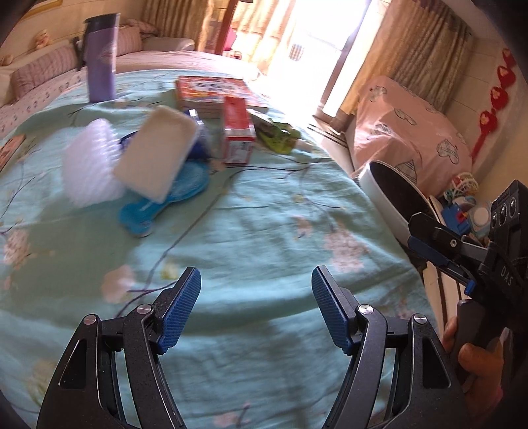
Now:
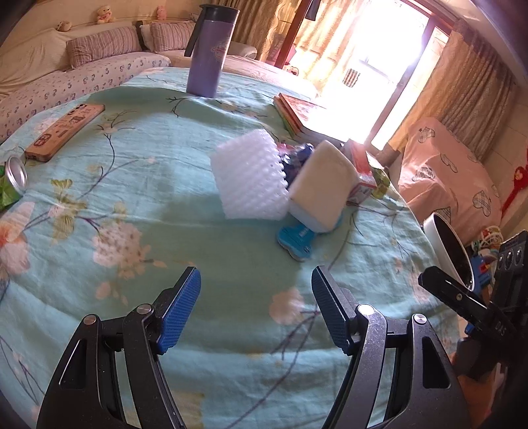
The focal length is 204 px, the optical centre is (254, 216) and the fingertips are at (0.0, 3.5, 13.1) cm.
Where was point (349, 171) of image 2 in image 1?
[187, 128]
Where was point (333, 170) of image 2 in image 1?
[163, 132]
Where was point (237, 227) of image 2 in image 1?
[89, 214]
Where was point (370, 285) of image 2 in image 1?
[244, 256]
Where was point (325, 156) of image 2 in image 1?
[154, 120]
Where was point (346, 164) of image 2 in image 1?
[182, 122]
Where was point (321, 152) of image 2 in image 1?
[151, 118]
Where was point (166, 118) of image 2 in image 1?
[65, 132]
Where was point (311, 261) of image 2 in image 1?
[155, 235]
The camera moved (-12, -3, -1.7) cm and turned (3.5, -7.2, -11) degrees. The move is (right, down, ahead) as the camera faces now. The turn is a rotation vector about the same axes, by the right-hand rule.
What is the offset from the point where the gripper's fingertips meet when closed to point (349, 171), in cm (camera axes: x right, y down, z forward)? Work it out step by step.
Match in image 1: (187, 128)
Lens distortion: too large to triangulate
Depth ≈ 18.8 cm
Right of the camera ≈ 9.8 cm
Down from the camera ≈ -4.7 cm
Offset = (right, down, depth) - fingertips = (9.8, -4.7, 18.8) - (0.0, 3.5, 13.1) = (9.8, -8.2, 5.7) cm
Is that point where the fingertips would close? no
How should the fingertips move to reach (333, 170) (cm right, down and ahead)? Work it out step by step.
Match in image 1: (163, 132)
Lens distortion: too large to triangulate
Depth ≈ 18.0 cm
Right of the camera ≈ 7.6 cm
Down from the camera ≈ -4.4 cm
Offset = (right, down, depth) - fingertips = (7.6, -4.4, 18.0) - (0.0, 3.5, 13.1) = (7.6, -7.9, 4.9) cm
Is that point where the fingertips would close? no
